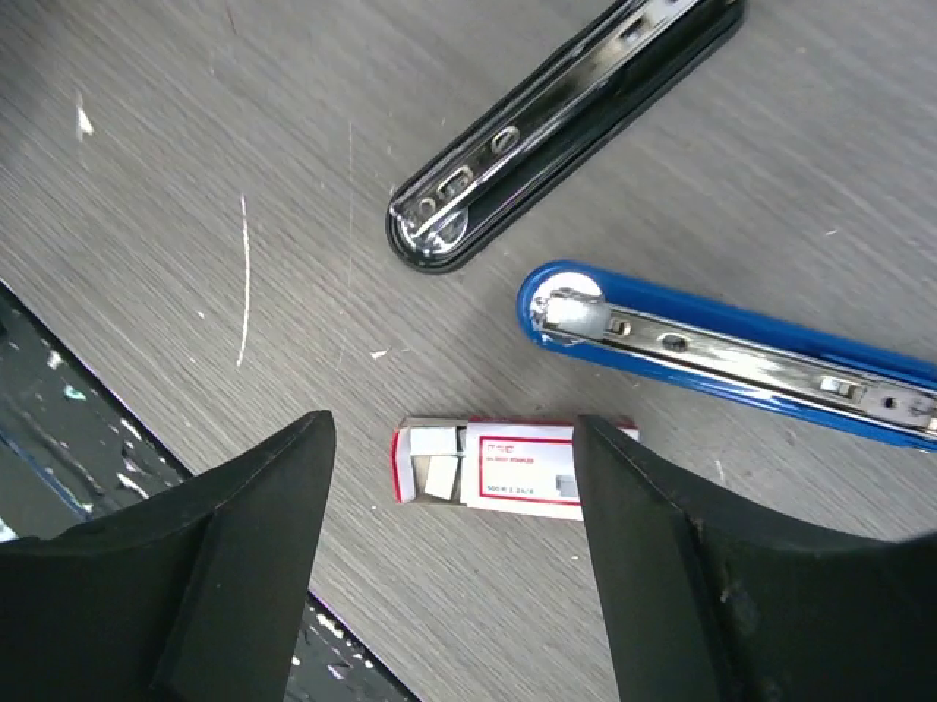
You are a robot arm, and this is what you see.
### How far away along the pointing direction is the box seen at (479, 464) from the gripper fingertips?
4 cm

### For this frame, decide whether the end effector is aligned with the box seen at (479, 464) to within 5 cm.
Nope

